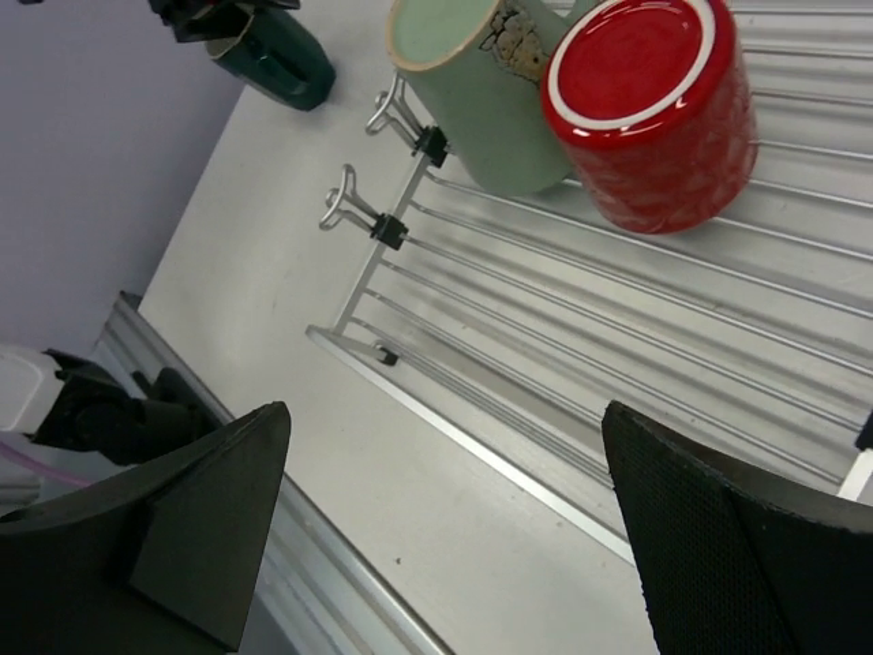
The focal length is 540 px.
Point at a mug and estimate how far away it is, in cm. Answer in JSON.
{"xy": [274, 53], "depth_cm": 49.7}
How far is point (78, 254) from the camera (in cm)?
67.2
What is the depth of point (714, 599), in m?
0.086
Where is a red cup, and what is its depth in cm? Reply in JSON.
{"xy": [647, 98], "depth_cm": 21.5}
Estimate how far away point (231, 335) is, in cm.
56.8
